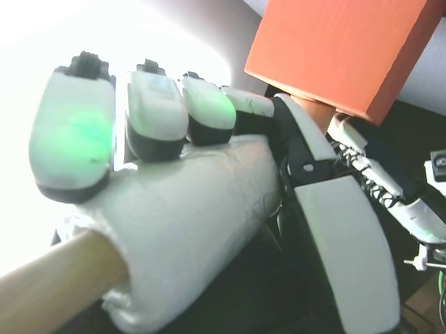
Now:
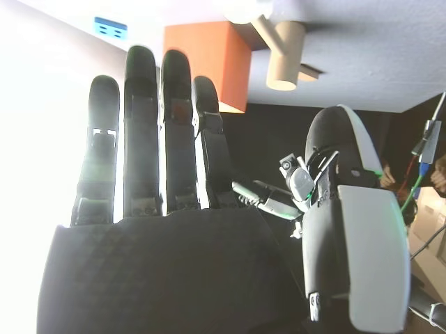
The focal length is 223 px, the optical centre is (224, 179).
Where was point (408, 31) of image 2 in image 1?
out of view
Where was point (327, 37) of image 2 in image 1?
out of view
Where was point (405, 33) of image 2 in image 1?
out of view
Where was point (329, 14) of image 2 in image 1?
out of view
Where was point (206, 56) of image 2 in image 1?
[351, 23]
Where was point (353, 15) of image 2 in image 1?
out of view
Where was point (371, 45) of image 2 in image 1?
out of view
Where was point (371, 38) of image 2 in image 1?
out of view
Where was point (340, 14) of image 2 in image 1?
out of view
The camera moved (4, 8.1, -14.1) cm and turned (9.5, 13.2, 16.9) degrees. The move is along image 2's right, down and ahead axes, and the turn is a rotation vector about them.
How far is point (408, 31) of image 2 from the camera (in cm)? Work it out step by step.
In image 1: out of view, so can't triangulate
Depth: about 23.7 cm
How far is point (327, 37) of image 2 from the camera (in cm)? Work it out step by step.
In image 1: out of view, so can't triangulate
Depth: about 28.2 cm
